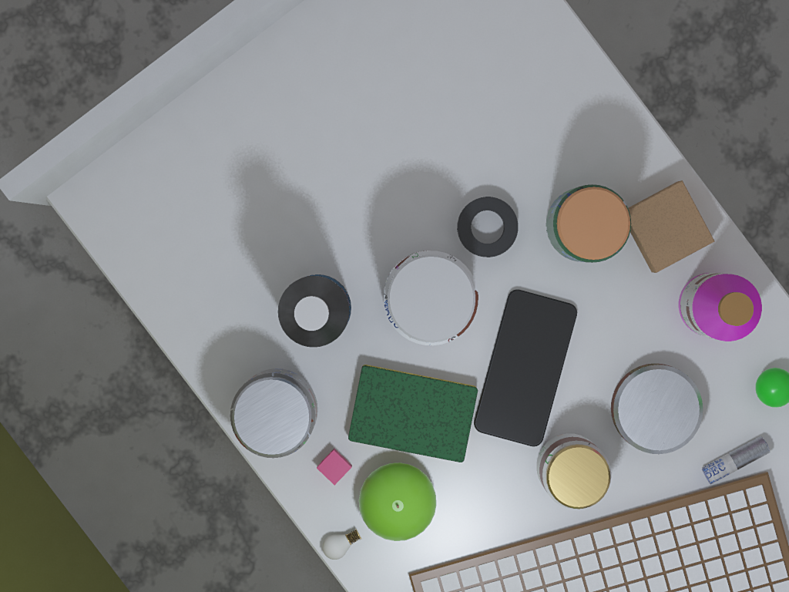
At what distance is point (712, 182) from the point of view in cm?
291.1

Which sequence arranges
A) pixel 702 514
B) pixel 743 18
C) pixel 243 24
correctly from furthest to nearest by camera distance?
pixel 743 18 → pixel 702 514 → pixel 243 24

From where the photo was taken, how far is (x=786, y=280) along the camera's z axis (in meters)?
2.914

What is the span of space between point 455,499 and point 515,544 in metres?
0.071

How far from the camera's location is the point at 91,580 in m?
2.754

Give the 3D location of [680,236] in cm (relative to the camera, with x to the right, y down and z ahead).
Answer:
(27.0, -5.6, 215.6)

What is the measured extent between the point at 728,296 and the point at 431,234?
12.37 inches

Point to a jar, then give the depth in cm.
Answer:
[431, 297], 206.3 cm

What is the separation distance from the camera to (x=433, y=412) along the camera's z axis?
7.126ft

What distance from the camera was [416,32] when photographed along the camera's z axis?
2.191 m

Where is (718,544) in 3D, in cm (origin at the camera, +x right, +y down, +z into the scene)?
(31.0, 23.8, 218.8)

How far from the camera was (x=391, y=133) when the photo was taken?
86.32 inches

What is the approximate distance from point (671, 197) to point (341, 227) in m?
0.316

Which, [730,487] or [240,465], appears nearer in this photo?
[730,487]

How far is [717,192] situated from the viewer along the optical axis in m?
2.911

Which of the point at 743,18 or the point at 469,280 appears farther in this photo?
the point at 743,18

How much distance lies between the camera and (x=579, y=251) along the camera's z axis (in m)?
2.076

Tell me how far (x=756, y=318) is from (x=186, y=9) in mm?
1089
